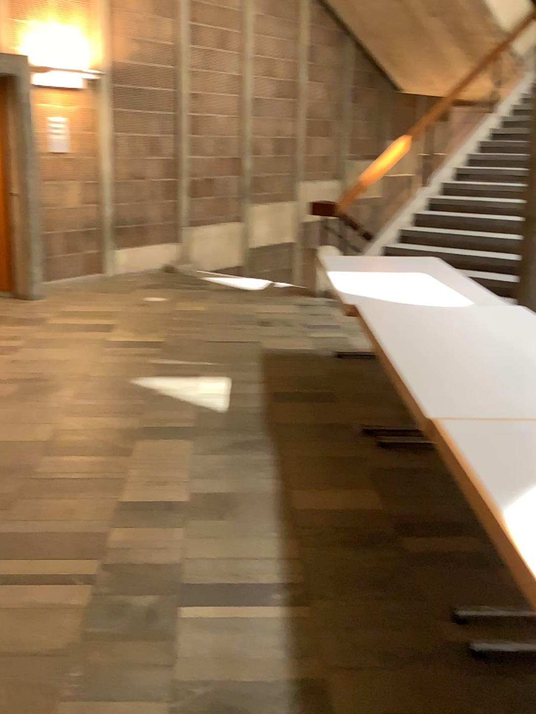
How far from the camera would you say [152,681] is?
2335mm

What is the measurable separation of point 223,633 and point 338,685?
41cm

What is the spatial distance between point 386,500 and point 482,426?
4.17 ft

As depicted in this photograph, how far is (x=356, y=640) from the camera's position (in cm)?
255

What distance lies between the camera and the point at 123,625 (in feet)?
8.46

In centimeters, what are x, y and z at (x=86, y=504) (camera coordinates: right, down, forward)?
(-78, 63, 340)

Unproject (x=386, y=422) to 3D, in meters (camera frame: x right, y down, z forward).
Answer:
(0.65, 0.36, 4.42)

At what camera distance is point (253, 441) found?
414 cm

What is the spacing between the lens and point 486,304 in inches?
164

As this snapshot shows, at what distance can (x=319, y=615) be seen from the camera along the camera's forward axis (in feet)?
8.78

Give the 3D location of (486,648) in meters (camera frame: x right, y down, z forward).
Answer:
(0.67, 0.90, 2.52)

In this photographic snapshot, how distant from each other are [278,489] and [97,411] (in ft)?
4.53

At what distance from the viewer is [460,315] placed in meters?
3.79

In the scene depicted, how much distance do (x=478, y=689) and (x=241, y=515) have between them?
1.26 m

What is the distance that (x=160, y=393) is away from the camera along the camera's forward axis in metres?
4.82

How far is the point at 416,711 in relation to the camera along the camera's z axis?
225 centimetres
